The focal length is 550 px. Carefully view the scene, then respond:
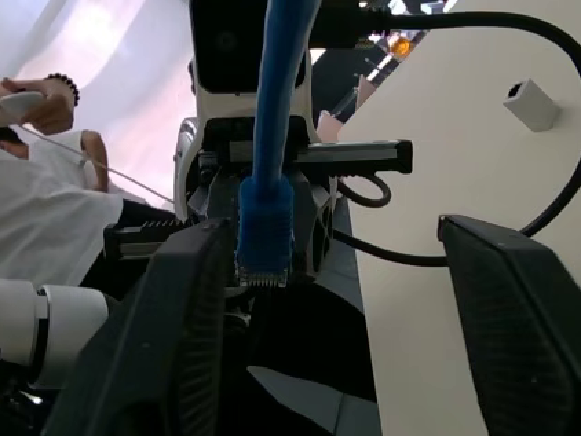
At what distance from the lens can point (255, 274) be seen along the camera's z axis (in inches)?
4.32

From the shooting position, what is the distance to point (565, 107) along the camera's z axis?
375 mm

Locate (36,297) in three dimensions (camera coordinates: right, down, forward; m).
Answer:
(-0.163, 0.051, 0.349)

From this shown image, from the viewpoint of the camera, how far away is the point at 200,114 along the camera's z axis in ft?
0.695

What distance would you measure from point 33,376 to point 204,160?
231 mm

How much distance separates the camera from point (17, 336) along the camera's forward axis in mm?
330

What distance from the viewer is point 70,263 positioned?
90.8 cm

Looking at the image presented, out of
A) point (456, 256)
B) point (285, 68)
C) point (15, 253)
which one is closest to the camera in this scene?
point (285, 68)

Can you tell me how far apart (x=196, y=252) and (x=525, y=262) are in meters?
0.050

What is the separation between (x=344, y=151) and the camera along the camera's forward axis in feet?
0.638

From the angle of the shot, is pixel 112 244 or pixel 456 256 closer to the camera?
pixel 456 256

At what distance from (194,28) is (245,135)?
0.142ft

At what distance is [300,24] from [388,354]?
33.6cm

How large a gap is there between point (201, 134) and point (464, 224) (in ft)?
0.454

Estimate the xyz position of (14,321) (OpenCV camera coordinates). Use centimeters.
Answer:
(-16.7, 6.3, 32.9)

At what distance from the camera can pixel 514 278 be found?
0.073 meters

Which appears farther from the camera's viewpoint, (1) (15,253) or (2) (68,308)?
(1) (15,253)

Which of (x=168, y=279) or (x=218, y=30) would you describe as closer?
(x=168, y=279)

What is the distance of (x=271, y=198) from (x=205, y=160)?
10.7cm

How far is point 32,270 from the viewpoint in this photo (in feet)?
2.908

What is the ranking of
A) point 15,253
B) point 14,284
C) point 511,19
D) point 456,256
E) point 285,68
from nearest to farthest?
point 285,68 < point 456,256 < point 511,19 < point 14,284 < point 15,253

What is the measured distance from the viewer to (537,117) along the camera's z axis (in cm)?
37.5

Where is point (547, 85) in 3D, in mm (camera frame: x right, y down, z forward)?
(194, -100, 405)
